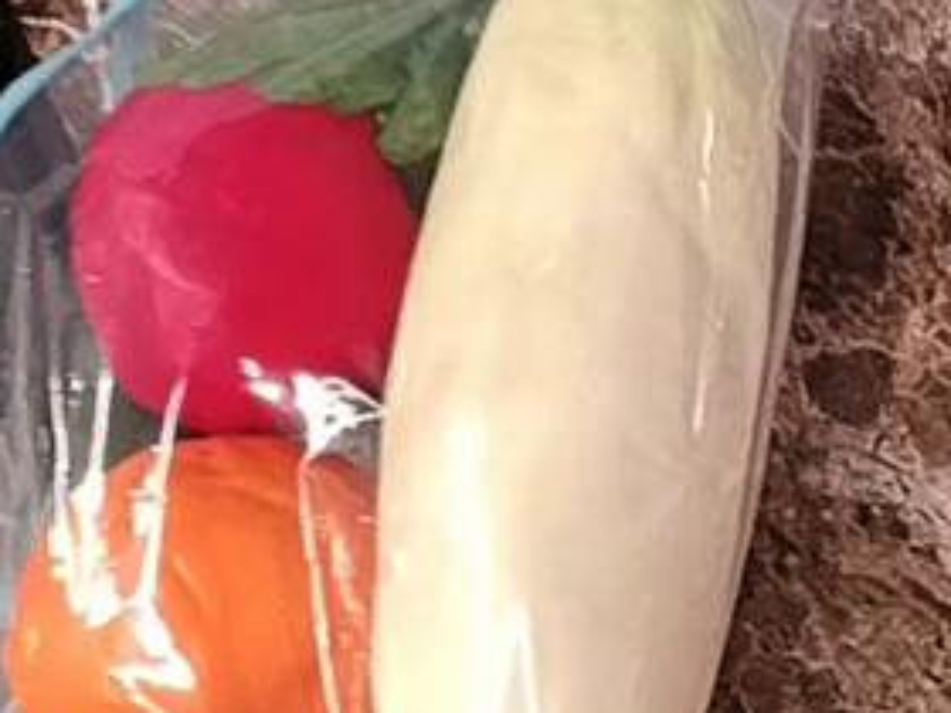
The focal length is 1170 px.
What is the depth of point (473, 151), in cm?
18.9
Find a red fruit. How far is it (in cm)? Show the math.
Location: (246, 229)
Edges: (199, 431), (269, 102)
Size in the image = √((269 - 199)² + (431 - 102)²) = 336 px
Real size ≈ 6.2 cm
Distance = focal length × real size / size in the image = 1170 × 6.2 / 336 = 21.6 cm
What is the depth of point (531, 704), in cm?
16.2
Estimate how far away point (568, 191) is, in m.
0.178
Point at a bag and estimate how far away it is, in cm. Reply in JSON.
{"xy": [361, 297], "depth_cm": 20.7}
